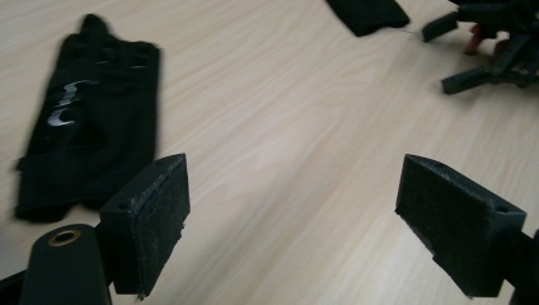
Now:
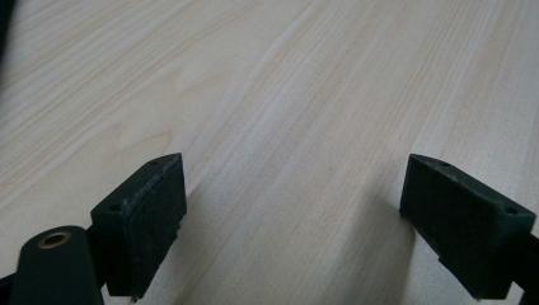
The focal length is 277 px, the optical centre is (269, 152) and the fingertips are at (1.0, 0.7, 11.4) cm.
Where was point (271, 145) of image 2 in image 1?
[303, 210]
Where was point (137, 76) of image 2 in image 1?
[233, 156]
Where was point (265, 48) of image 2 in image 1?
[304, 149]
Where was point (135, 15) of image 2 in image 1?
[230, 112]
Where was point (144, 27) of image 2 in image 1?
[235, 122]
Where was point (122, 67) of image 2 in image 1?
[224, 148]
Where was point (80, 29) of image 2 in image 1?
[198, 116]
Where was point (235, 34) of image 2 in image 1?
[288, 136]
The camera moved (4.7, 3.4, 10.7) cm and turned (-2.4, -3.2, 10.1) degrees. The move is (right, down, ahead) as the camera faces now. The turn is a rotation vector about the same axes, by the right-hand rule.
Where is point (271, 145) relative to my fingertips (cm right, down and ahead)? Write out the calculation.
Match in image 1: (303, 210)
Lens distortion: small
With the camera's turn undone = (303, 210) rotated by (2.4, 3.2, -10.1) degrees = (327, 190)
Disparity in x = 327 − 271 = 56 px
Pixels from centre = 327 − 269 = 58 px
Depth = (focal length × move right − pixels from centre × move ahead) ÷ disparity = (277 × 4.7 − 58 × 10.7) ÷ 56 = (1301.9 − 620.6) ÷ 56 = 681.3 ÷ 56 = 12.2 cm
Right of the camera = (x − centre x) × depth ÷ focal length = (271 − 269) × 12.2 ÷ 277 = 0.1 cm
Down from the camera = (y − centre y) × depth ÷ focal length = (145 − 152) × 12.2 ÷ 277 = -0.3 cm
Offset = (right, down, depth) − fingertips = (0.1, -0.3, 12.2) − (1.0, 0.7, 11.4) = (-0.9, -1.0, 0.8) cm
If I closed now, would that point be between the fingertips? maybe
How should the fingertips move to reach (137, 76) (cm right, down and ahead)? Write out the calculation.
Match in image 1: (233, 156)
Lens distortion: small
With the camera's turn undone = (233, 156) rotated by (2.4, 3.2, -10.1) degrees = (249, 149)
Disparity in x = 249 − 137 = 112 px
Pixels from centre = 249 − 269 = -20 px
Depth = (focal length × move right − pixels from centre × move ahead) ÷ disparity = (277 × 4.7 − (-20) × 10.7) ÷ 112 = (1301.9 − (-214)) ÷ 112 = 1515.9 ÷ 112 = 13.5 cm
Right of the camera = (x − centre x) × depth ÷ focal length = (137 − 269) × 13.5 ÷ 277 = -6.4 cm
Down from the camera = (y − centre y) × depth ÷ focal length = (76 − 152) × 13.5 ÷ 277 = -3.7 cm
Offset = (right, down, depth) − fingertips = (-6.4, -3.7, 13.5) − (1.0, 0.7, 11.4) = (-7.4, -4.4, 2.1) cm
If I closed now, would that point be between the fingertips? no
